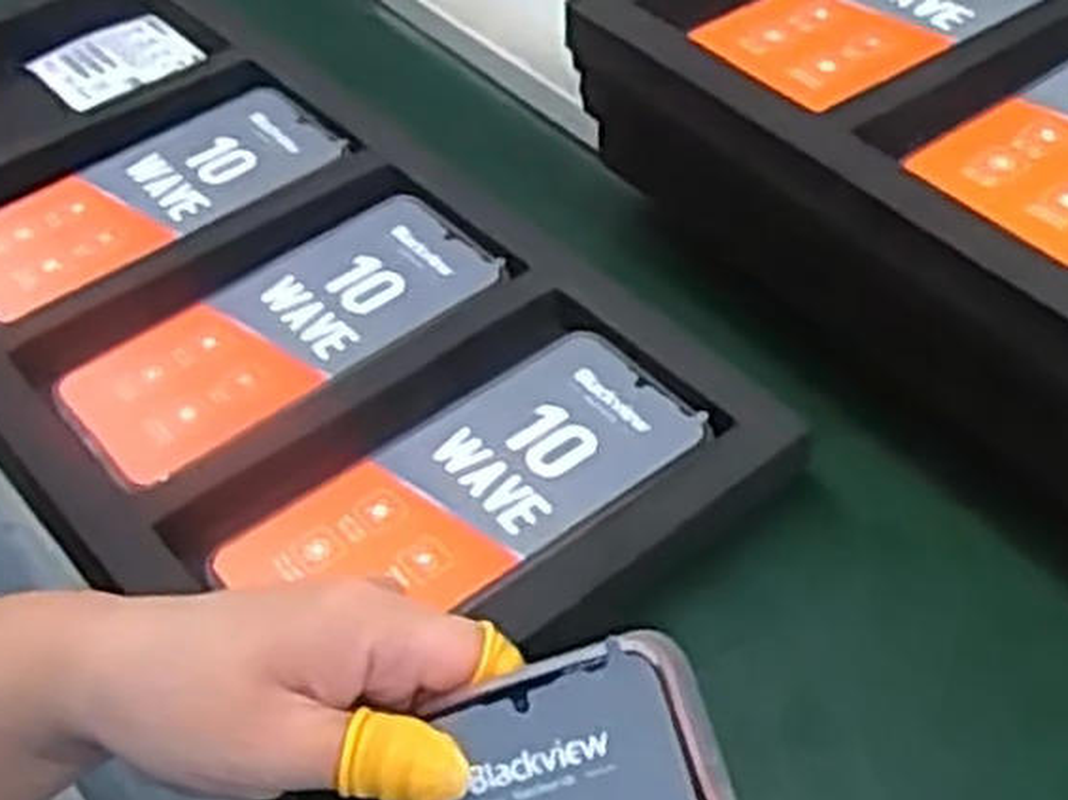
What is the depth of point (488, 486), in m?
0.47
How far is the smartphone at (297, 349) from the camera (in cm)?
54.0
